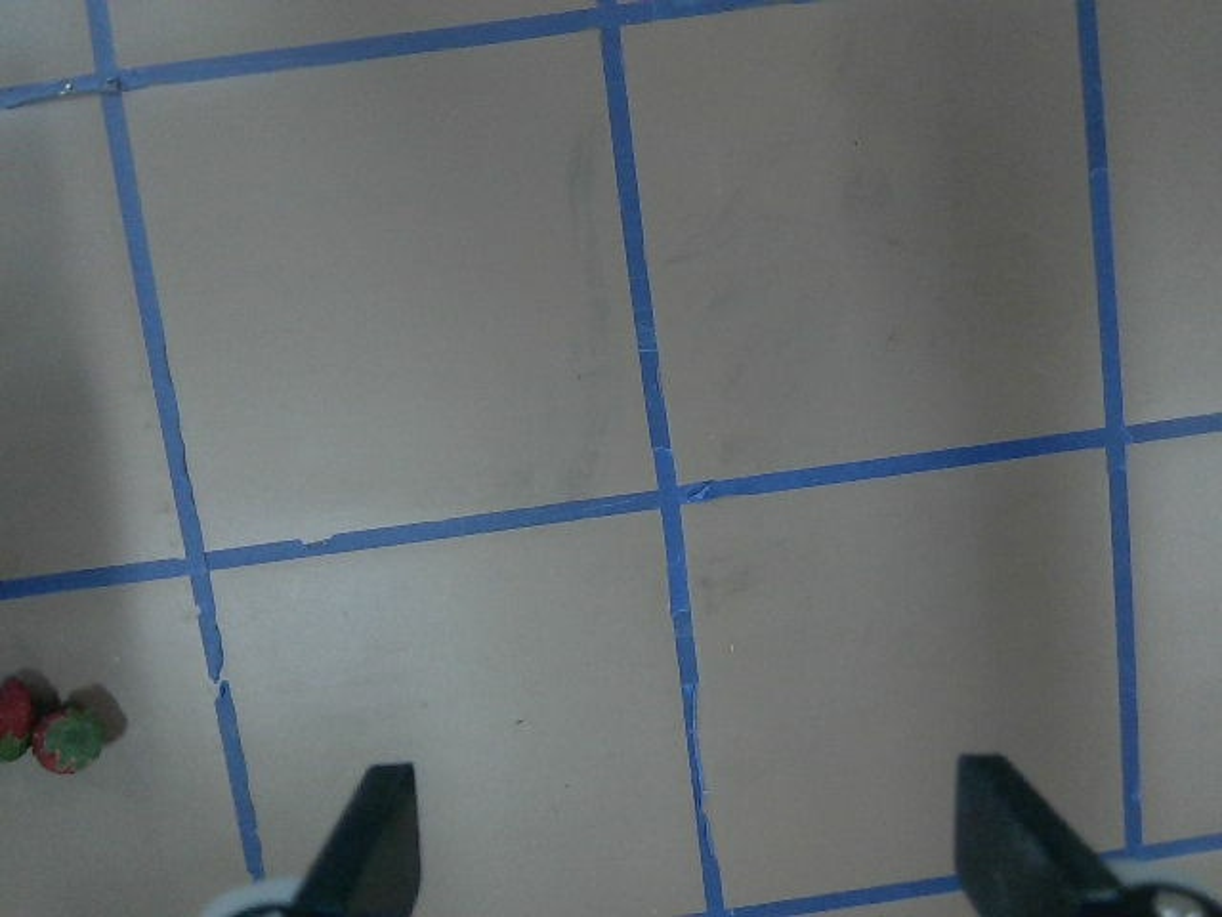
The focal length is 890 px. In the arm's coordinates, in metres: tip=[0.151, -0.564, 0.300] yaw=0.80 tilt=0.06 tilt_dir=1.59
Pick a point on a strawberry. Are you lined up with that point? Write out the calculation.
Strawberry: pixel (14, 696)
Spot straight below the gripper: (619, 536)
Error right in the picture ≈ -0.307 m
Error up in the picture ≈ -0.072 m
Picture right, in the arm's axes = (cos(yaw), sin(yaw)) = (cos(0.80), sin(0.80)) = (0.697, 0.717)
Picture up, in the arm's axes = (-sin(yaw), cos(yaw)) = (-0.717, 0.697)
Move = error right × picture right + error up × picture up = -0.307 × (0.697, 0.717) + (-0.072) × (-0.717, 0.697) = (-0.162, -0.270) m
New position = tip + move = (0.151, -0.564) + (-0.162, -0.270) = (-0.011, -0.834) m
Length of the move = √((-0.162)² + (-0.270)²) = 0.315 m
Lined up (within 0.02 m)? 0.315 ≥ 0.02, so no
